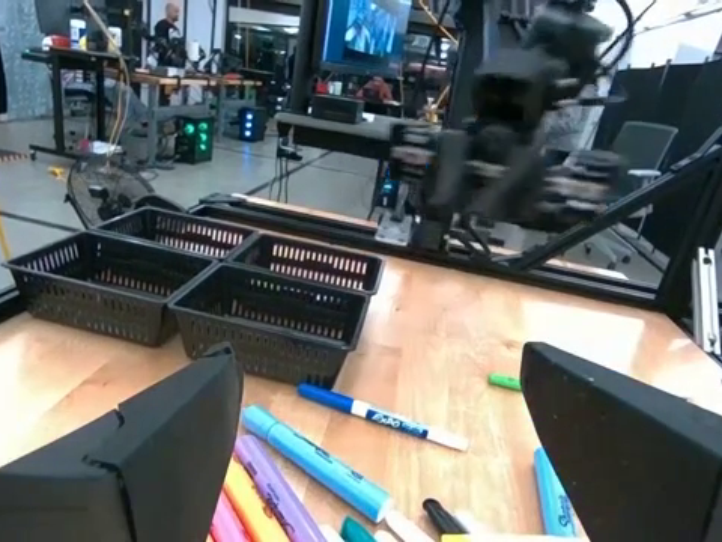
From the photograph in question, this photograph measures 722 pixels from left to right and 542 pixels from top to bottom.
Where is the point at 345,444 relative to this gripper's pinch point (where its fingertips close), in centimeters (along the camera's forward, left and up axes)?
(23.6, 1.6, -10.4)

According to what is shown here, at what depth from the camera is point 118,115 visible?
3614mm

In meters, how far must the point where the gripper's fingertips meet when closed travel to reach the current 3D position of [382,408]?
0.300

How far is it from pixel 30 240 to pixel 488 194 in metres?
2.843

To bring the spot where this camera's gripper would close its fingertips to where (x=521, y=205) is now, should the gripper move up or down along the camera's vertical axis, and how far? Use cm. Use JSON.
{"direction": "up", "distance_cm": 7.1}

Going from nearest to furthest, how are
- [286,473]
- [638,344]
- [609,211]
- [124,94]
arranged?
1. [286,473]
2. [638,344]
3. [609,211]
4. [124,94]

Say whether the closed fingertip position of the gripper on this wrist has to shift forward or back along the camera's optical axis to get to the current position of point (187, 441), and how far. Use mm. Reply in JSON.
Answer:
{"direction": "back", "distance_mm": 35}

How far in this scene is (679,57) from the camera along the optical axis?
150.63 inches

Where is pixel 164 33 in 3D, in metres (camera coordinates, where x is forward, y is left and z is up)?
(3.723, 1.540, 1.855)

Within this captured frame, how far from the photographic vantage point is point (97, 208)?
227.4 cm

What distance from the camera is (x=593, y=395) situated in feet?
0.273

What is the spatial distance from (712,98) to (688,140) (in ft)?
0.910

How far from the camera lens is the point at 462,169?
1.251 ft

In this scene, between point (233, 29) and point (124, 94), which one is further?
point (233, 29)

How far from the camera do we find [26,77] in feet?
14.315

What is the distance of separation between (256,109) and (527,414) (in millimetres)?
4693

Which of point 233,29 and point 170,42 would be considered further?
point 233,29

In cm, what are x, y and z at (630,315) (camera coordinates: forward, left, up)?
(69.3, -37.3, -6.2)

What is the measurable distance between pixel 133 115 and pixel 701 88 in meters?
4.045

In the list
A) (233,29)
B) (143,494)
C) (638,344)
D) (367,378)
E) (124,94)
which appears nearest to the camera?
(143,494)

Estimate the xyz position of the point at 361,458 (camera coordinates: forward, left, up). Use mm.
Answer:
(336, 0, -130)

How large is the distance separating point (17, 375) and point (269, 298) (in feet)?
0.726

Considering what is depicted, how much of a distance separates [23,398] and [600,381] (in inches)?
14.67

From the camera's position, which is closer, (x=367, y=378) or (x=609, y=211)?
(x=367, y=378)

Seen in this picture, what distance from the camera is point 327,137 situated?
1121 millimetres

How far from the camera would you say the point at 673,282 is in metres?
0.711

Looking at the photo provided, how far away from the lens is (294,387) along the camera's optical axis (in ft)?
1.303
